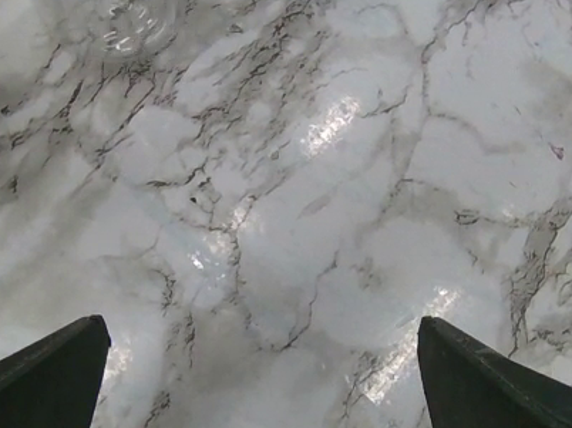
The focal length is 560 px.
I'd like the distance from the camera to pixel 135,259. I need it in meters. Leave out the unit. 0.251
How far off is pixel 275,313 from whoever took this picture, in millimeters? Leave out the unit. 255
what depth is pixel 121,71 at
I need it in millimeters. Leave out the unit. 275
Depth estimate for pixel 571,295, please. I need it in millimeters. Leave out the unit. 283
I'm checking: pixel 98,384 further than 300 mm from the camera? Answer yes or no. no
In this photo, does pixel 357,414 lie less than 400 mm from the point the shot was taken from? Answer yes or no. yes
